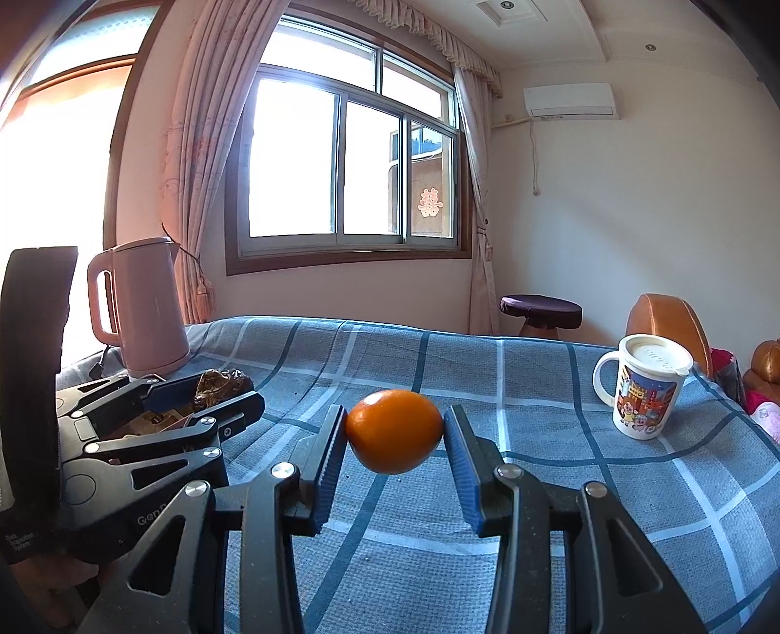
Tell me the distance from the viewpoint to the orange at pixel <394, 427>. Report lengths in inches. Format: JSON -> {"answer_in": 4.1}
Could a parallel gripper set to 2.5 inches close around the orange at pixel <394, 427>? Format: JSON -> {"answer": true}
